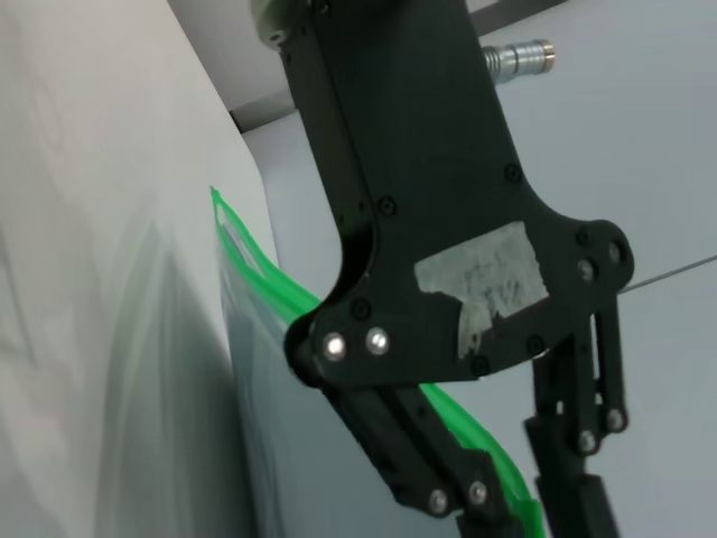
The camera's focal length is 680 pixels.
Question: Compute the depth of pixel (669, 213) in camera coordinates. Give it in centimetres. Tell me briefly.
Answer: Somewhere near 59.8 centimetres.

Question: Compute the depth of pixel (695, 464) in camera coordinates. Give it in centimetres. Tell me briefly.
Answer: Somewhere near 49.9 centimetres.

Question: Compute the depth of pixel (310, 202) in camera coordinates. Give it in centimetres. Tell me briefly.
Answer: Somewhere near 79.1 centimetres.

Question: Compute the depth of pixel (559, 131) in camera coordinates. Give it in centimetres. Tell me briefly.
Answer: Somewhere near 67.7 centimetres.

